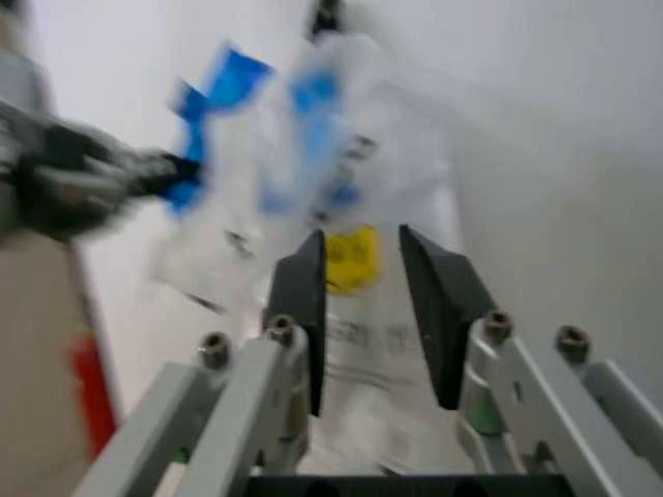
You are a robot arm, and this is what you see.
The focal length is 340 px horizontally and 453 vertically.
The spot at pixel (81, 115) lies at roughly 784 millimeters from the camera.
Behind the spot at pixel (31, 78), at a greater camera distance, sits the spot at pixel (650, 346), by 54 millimeters.
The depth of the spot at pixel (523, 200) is 334 millimeters.
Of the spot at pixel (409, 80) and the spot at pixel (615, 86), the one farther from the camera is the spot at pixel (409, 80).
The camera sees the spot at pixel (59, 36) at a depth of 799 millimeters.
